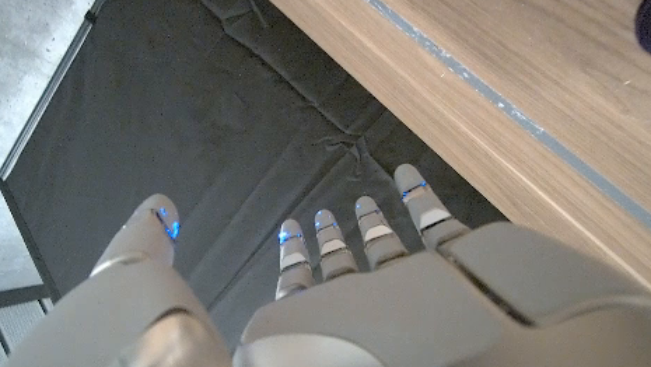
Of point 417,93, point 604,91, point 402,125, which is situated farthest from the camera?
point 402,125

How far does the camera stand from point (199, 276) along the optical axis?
62.7 cm

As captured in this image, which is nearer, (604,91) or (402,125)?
(604,91)

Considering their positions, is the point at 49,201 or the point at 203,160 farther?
the point at 49,201

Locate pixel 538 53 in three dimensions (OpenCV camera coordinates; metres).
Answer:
(0.130, -0.073, 0.212)

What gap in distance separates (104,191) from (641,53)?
894 mm

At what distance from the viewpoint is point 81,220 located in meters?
0.723

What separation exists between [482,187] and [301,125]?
1.101ft

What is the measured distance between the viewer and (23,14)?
2.404 ft

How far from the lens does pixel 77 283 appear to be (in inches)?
27.38

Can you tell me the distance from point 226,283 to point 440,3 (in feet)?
1.837

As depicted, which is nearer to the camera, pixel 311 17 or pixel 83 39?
pixel 311 17

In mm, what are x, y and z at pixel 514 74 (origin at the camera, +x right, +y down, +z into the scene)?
(134, -71, 245)

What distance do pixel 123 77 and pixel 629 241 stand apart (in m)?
0.953

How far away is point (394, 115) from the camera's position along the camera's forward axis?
60.2 centimetres

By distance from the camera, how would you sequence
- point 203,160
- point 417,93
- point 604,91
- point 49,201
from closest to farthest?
point 604,91 < point 417,93 < point 203,160 < point 49,201

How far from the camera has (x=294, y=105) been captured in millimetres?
646

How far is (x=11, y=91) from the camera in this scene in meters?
0.805

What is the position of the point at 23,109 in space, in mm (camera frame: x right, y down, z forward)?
(-908, -203, 852)

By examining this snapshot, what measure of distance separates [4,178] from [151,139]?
1.812 feet

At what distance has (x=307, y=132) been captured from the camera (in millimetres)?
632

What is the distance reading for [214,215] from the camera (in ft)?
2.109

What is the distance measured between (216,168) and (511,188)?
1.739 feet
